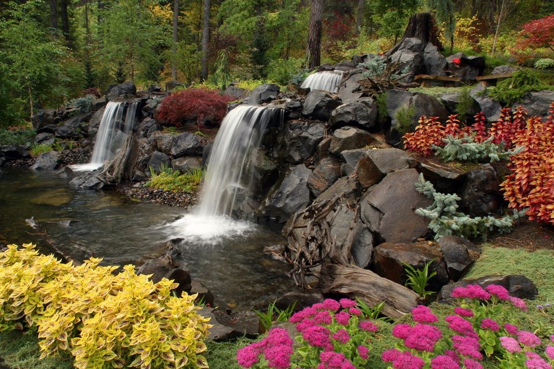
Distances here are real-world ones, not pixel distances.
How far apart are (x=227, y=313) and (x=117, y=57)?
23.4 metres

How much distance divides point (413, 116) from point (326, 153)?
2.46m

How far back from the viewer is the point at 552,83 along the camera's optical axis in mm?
8383

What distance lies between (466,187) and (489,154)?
810 mm

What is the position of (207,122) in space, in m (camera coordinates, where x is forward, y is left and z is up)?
(15.28, 3.23, 2.88)

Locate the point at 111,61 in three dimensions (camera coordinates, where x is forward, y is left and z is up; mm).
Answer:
(24891, 12497, 9269)

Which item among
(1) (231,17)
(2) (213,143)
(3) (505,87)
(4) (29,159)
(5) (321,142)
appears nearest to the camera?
(3) (505,87)

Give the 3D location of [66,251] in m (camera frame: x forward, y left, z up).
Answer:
(7.50, 4.80, -1.53)

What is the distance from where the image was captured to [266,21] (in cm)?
2344

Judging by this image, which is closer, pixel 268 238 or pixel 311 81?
pixel 268 238

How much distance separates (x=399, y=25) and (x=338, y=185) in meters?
11.6

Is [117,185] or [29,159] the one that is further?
[29,159]

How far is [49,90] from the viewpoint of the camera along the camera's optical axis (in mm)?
21547

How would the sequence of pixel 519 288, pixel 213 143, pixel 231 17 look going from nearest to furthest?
pixel 519 288 < pixel 213 143 < pixel 231 17

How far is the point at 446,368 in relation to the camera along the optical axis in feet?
7.32

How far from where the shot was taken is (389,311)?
183 inches

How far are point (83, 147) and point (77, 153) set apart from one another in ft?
1.99

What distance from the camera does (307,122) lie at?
10.2m

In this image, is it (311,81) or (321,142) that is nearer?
(321,142)

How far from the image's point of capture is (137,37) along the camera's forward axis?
2219 centimetres

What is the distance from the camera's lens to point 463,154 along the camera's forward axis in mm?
6648

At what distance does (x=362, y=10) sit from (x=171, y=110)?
63.6 ft

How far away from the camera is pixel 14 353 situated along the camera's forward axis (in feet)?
10.9
